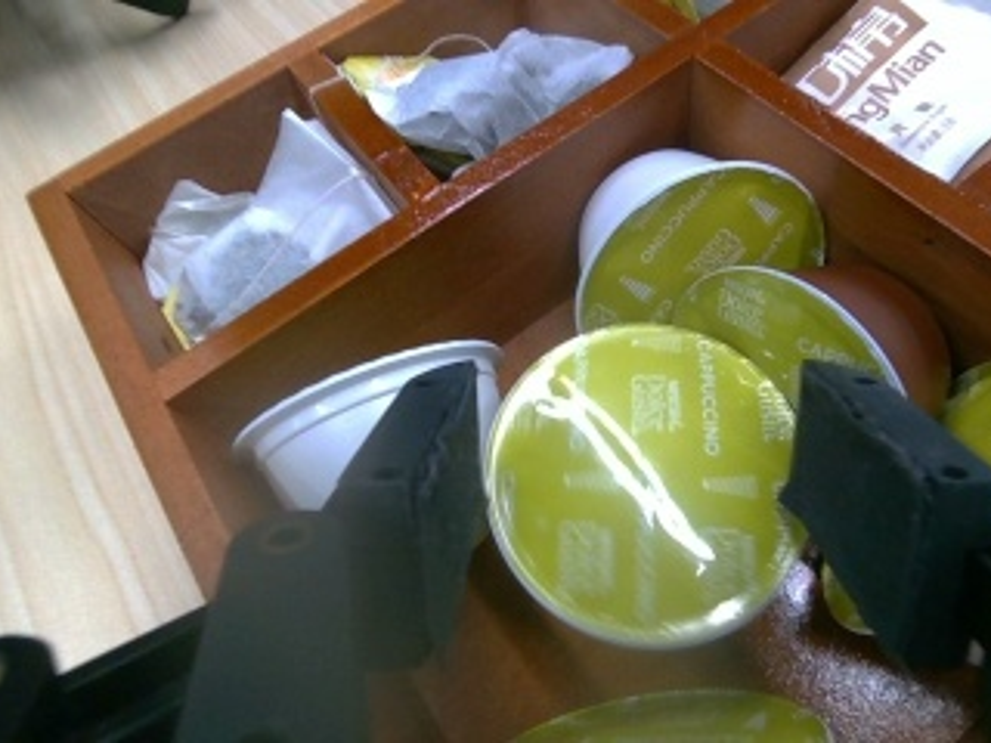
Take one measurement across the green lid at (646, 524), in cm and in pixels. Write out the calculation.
Actual span ≈ 4.7 cm
Opposite edges: (627, 325), (658, 646)
Apparent span = √((658 - 627)² + (646 - 325)²) = 322 px
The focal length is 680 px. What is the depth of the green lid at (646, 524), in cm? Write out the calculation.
Distance = focal length · actual span / apparent span = 680 · 4.7 / 322 = 9.9 cm
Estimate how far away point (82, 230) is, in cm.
13.2
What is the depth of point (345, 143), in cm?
14.1
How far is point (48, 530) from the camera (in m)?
0.160
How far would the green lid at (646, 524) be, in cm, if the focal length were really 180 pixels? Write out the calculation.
Distance = focal length · actual span / apparent span = 180 · 4.7 / 322 = 2.6 cm
